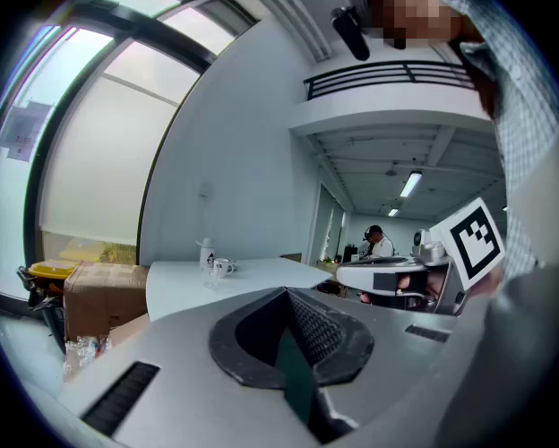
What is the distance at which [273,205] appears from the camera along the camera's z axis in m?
1.48

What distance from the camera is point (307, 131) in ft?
4.96

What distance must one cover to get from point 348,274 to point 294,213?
1713 millimetres

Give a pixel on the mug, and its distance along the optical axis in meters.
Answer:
[224, 265], 0.656 meters

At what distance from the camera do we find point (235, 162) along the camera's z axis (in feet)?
3.39

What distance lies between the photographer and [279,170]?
1.49 m

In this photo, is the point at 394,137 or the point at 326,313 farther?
the point at 394,137

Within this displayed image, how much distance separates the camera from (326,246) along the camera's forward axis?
3850 millimetres

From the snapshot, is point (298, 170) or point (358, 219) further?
point (358, 219)

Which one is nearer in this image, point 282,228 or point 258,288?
point 258,288

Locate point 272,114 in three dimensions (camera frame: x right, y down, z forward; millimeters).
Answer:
(-79, -1226, 1262)

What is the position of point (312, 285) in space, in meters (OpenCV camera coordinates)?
(0.196, 0.371, 0.760)

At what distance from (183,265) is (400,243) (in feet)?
18.81

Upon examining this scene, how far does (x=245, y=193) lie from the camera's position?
1.16 m

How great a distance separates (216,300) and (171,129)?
998 millimetres

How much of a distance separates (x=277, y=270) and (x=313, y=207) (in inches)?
63.82

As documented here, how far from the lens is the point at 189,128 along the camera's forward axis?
0.70 meters

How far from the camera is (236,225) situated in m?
1.12
